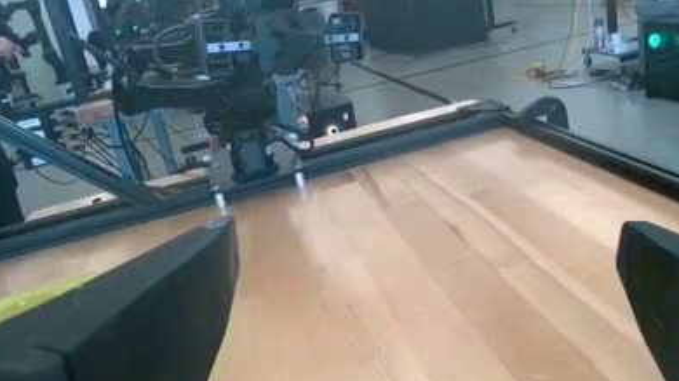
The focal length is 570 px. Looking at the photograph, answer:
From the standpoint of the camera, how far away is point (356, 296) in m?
0.478

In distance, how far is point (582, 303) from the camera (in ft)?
1.326

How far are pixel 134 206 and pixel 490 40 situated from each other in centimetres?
454.3

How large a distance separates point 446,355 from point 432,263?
0.408ft

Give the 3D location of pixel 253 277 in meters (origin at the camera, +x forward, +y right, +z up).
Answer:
(0.545, -0.080, -0.081)

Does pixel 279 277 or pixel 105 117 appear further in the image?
pixel 105 117

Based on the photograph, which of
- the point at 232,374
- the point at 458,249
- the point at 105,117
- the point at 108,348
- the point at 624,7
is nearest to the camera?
the point at 108,348

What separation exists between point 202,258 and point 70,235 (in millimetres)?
709

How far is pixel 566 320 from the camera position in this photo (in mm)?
390

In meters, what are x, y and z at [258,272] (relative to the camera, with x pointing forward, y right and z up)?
(0.554, -0.077, -0.078)

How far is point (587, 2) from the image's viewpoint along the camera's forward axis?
14.306 feet

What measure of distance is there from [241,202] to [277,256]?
7.03 inches

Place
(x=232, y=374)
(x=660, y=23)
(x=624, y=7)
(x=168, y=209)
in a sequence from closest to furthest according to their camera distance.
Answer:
1. (x=232, y=374)
2. (x=168, y=209)
3. (x=660, y=23)
4. (x=624, y=7)

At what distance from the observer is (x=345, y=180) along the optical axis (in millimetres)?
742

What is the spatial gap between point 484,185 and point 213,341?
561 millimetres

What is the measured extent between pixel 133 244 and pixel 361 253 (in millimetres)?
293

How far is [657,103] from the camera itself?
3.416 meters

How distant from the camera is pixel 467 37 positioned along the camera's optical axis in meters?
4.634

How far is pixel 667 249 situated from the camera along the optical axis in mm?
87

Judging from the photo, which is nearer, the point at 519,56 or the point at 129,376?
the point at 129,376

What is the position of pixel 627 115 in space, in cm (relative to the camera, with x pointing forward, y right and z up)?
(332.6, 176.0, 45.6)

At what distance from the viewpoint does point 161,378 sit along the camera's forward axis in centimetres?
8.5

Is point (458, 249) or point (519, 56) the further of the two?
point (519, 56)
